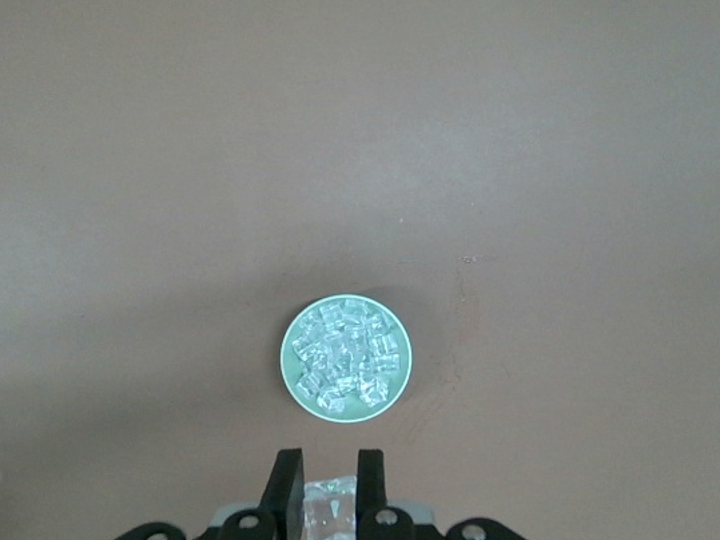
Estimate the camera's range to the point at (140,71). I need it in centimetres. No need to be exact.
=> I'd estimate 55 cm.
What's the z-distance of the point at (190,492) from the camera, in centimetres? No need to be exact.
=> About 59 cm from the camera.
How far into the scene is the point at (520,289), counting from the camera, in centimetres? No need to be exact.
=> The point at (520,289) sits about 57 cm away.
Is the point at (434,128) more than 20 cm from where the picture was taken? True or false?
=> true
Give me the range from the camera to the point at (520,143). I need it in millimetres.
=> It's about 560 mm away.
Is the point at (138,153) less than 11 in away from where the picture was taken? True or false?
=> false
